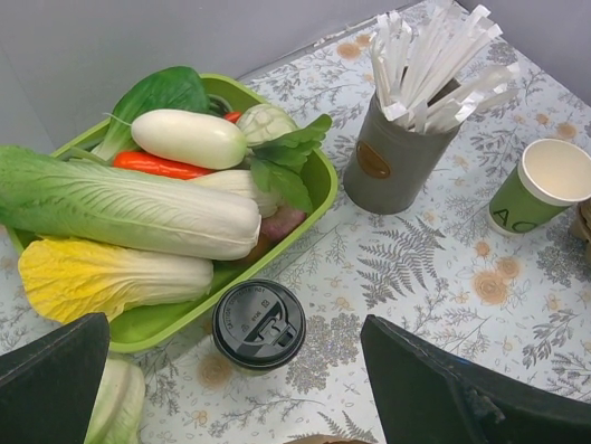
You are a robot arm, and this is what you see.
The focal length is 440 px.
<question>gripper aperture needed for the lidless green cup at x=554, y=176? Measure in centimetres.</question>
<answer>I'd put it at 8.2 centimetres.</answer>
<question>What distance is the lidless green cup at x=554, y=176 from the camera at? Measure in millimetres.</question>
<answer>Somewhere near 500 millimetres.</answer>
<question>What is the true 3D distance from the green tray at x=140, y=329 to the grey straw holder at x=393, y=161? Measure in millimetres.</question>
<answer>About 355 millimetres.</answer>
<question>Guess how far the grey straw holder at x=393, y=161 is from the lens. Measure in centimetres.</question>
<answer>About 50.8 centimetres.</answer>
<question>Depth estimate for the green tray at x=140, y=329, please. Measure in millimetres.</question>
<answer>About 514 millimetres from the camera.</answer>
